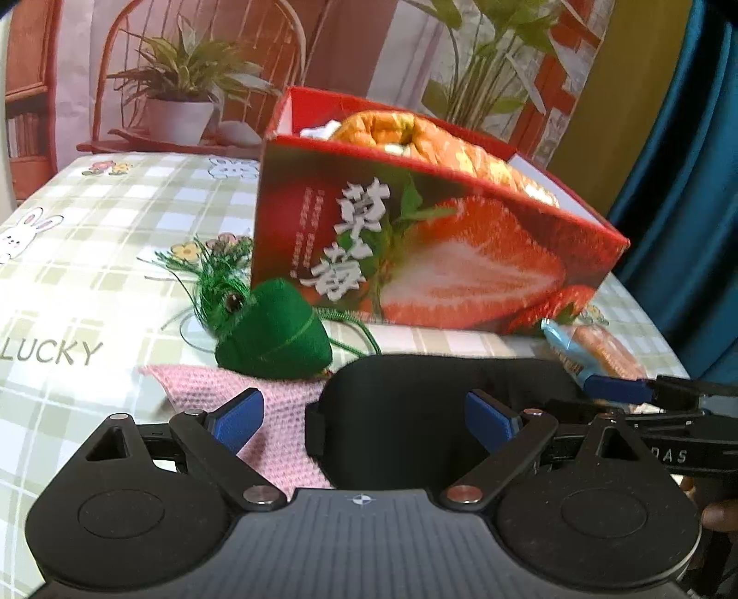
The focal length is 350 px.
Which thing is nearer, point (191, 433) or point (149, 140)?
point (191, 433)

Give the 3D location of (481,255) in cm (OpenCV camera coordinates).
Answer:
(8.2, -3.8, 22.7)

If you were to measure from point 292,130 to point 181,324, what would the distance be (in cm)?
25.4

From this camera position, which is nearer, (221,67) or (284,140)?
(284,140)

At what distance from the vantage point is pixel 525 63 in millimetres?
446

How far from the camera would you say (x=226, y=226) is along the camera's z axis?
12.13 inches

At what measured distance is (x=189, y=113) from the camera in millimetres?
479

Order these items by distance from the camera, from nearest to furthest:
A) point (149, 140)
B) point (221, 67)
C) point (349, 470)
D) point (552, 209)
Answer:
point (349, 470)
point (552, 209)
point (221, 67)
point (149, 140)

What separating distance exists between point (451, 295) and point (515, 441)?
0.179 meters

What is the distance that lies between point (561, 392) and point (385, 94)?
52.3 cm

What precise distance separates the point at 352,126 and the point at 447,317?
0.526 feet

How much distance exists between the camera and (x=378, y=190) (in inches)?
7.28

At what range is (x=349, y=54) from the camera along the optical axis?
44.6 centimetres

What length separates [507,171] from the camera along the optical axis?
23.6cm

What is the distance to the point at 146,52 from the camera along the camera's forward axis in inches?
15.02

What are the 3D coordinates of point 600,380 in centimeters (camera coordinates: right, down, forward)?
(18.5, 5.4, 21.7)

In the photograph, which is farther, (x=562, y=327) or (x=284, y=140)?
(x=562, y=327)

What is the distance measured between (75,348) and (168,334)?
71mm

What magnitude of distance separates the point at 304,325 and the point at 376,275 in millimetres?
73

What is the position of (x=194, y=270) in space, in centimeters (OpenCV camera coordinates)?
(-13.5, -3.3, 25.3)

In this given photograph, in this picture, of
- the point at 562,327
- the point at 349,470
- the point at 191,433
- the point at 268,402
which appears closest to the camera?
the point at 191,433

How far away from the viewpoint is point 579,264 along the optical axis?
24.4cm

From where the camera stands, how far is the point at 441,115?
1.725 ft
